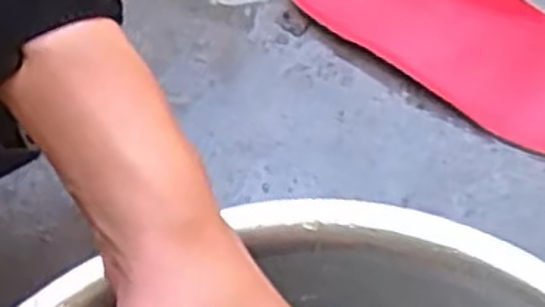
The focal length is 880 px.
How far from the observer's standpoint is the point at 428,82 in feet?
1.685

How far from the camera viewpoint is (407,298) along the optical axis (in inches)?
14.80

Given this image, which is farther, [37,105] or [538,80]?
[538,80]

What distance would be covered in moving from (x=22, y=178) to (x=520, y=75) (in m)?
0.294

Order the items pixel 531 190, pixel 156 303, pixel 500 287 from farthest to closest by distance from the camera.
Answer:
1. pixel 531 190
2. pixel 500 287
3. pixel 156 303

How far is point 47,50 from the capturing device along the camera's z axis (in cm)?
28.2

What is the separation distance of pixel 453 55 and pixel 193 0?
6.64 inches

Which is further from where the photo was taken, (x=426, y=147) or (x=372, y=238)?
(x=426, y=147)

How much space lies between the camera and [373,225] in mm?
357

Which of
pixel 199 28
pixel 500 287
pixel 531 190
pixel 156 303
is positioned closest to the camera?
pixel 156 303

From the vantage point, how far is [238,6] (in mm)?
557

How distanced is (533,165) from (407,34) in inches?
4.21

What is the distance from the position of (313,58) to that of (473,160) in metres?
0.115

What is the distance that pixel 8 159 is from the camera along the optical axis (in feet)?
1.115

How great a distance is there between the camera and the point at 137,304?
0.283 m

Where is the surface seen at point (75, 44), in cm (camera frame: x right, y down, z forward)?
(-6.2, -3.4, 28.4)

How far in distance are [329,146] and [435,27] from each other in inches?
3.79

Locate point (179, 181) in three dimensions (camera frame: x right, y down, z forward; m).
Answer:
(-0.030, 0.009, 0.288)

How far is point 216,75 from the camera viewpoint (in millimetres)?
537

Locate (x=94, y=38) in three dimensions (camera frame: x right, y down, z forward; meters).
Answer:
(-0.057, -0.037, 0.289)

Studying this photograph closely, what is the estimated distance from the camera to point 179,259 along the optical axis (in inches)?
11.16

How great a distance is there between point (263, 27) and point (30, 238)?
18.6 centimetres
